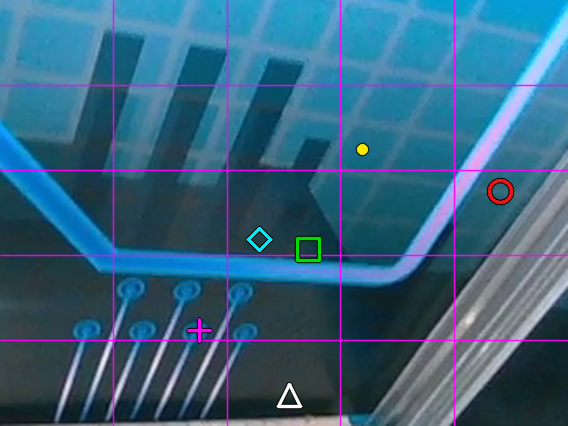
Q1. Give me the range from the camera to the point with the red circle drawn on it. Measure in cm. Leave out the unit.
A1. 54

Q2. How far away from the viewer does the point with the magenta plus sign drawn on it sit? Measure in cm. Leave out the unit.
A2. 54

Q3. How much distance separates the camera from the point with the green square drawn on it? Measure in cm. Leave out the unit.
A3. 52

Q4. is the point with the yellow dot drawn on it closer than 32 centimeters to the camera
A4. no

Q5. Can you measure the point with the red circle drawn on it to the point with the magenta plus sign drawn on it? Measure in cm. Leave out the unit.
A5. 21

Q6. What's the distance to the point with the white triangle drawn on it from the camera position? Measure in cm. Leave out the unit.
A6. 63

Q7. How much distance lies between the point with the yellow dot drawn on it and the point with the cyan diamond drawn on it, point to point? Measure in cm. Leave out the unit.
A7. 8

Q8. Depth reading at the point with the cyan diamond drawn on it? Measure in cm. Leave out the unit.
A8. 50

